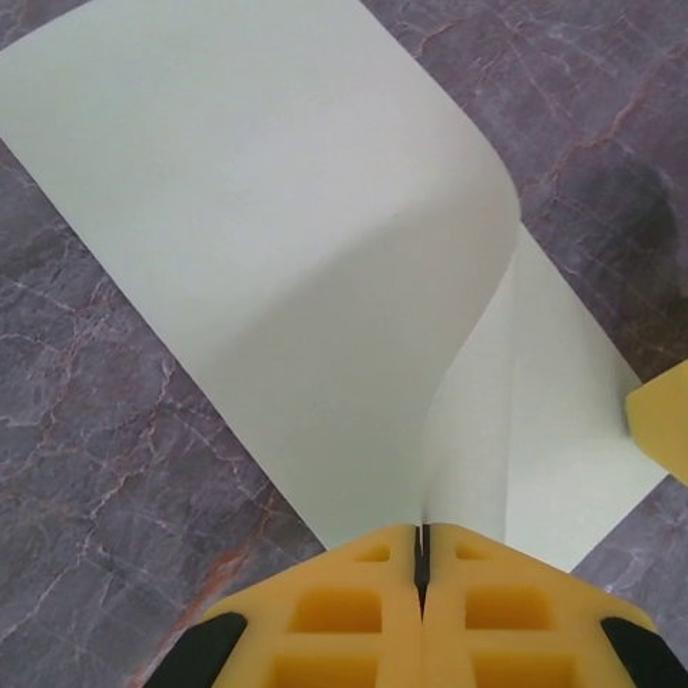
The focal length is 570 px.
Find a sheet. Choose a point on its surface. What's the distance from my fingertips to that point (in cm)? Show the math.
Where the fingertips would meet: at (421, 554), depth ≈ 9.4 cm
Sheet: at (277, 244), depth ≈ 14.5 cm
Forward = object depth − fingertip depth = 14.5 − 9.4 = 5.1 cm
Right of the fingertips ≈ -3.7 cm
Down from the fingertips ≈ -6.1 cm
Distance = √(forward² + right² + down²) = √(5.1² + (-3.7)² + (-6.1)²) = 8.8 cm
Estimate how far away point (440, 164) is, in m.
0.157
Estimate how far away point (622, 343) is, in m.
0.163
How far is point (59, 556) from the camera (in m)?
0.127
